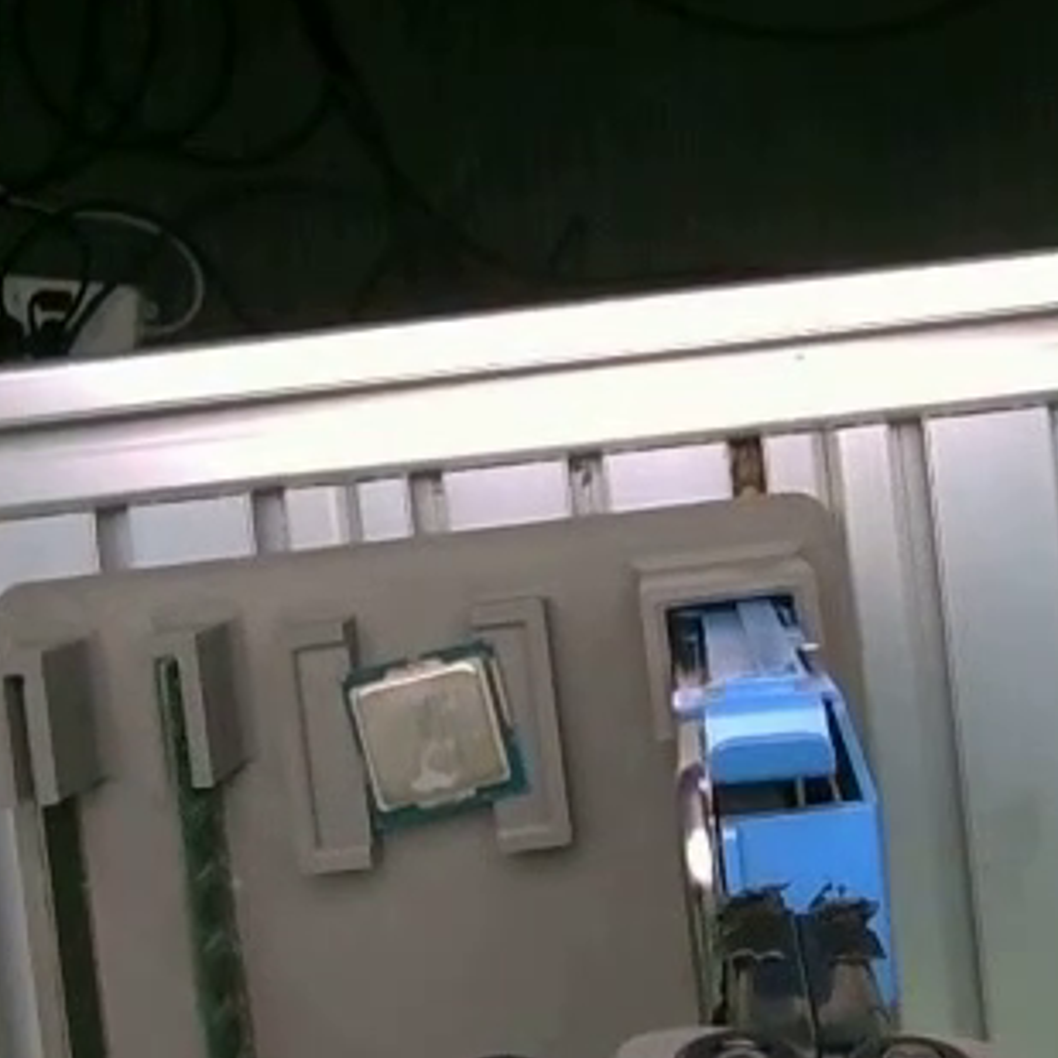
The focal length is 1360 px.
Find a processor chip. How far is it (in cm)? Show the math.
Location: (433, 713)
Edges: (415, 658), (454, 811)
Apparent span = √((454 - 415)² + (811 - 658)²) = 158 px
Physical span ≈ 3.7 cm
Depth = focal length × physical span / apparent span = 1360 × 3.7 / 158 = 31.8 cm
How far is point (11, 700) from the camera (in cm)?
30.8
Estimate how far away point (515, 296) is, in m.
1.153
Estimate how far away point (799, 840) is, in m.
0.176
